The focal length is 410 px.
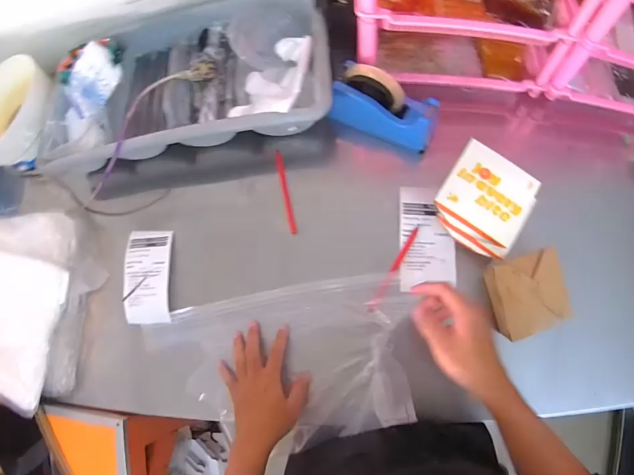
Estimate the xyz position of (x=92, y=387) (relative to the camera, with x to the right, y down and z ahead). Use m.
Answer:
(-0.380, 0.236, 0.580)

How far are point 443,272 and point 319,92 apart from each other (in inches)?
12.04

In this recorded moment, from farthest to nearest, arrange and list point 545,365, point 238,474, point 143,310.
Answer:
1. point 143,310
2. point 545,365
3. point 238,474

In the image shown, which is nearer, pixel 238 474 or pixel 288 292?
pixel 238 474

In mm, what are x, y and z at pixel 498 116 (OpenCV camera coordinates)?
(326, -230, 680)

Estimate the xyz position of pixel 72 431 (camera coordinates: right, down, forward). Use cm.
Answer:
(-42.4, 31.2, 55.4)

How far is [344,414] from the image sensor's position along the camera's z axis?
1.733 ft

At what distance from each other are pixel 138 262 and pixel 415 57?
0.568 m

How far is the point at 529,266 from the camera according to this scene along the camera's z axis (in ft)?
1.586

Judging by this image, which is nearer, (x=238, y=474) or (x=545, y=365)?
(x=238, y=474)

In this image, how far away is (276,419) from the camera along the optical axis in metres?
0.478

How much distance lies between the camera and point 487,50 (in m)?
0.618

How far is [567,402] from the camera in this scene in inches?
19.45

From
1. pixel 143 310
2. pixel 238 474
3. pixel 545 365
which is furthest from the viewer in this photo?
pixel 143 310

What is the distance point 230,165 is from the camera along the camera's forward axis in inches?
28.08

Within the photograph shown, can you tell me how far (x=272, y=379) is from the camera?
0.518m

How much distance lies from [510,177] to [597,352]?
1.092 ft

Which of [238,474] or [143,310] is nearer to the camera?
[238,474]

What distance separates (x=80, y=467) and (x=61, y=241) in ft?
1.293

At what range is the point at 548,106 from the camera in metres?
0.671

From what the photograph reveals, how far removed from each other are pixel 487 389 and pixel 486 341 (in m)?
0.053

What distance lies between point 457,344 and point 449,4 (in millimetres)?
463

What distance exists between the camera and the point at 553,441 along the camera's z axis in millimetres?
329
